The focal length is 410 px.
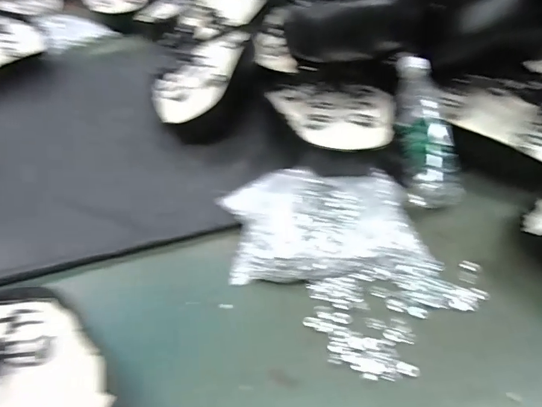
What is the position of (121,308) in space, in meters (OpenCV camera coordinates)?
(-0.170, 0.120, 0.474)

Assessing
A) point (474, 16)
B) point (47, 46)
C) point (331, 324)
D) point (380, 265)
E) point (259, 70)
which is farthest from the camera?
point (47, 46)

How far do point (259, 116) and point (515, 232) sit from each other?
1.382 feet

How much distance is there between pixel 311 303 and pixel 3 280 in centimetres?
37.5

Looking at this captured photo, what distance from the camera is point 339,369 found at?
17.16 inches

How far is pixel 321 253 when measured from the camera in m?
0.52

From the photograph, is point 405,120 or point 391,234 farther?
point 405,120

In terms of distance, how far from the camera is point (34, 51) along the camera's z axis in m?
0.93

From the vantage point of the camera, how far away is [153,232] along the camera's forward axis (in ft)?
2.03

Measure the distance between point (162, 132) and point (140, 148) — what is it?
0.167 ft

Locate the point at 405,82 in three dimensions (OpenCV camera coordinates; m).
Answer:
(0.208, -0.187, 0.642)

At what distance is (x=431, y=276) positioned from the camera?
51.9 cm

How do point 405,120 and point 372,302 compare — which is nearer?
point 372,302

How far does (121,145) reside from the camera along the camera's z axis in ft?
2.50

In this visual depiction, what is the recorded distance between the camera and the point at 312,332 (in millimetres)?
468

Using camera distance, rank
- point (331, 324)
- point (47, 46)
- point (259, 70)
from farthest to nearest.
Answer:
point (47, 46), point (259, 70), point (331, 324)

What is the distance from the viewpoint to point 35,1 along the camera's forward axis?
130.2 centimetres

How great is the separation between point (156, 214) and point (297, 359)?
327 mm

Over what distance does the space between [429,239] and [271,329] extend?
0.897 feet

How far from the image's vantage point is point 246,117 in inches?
28.40

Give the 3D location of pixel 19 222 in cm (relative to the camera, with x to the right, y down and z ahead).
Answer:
(-38.5, 2.9, 63.5)

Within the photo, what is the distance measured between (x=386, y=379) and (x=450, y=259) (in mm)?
212

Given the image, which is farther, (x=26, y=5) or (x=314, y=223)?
(x=26, y=5)
